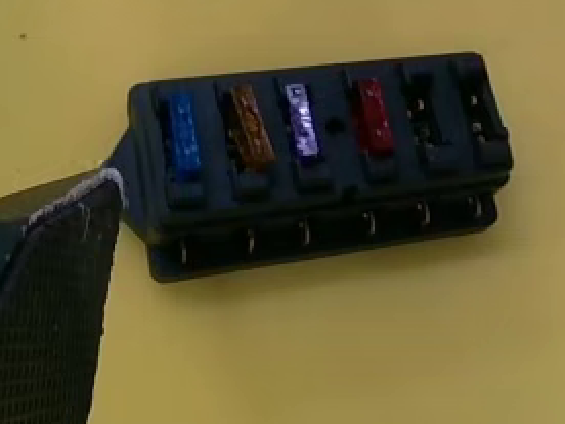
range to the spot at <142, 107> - 0.191 meters.
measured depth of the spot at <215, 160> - 0.187 meters.
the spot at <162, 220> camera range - 0.182 meters.
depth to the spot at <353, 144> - 0.192 meters.
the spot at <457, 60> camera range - 0.202 meters.
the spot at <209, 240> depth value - 0.196 meters.
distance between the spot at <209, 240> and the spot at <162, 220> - 0.018 meters.
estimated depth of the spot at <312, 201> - 0.188 meters.
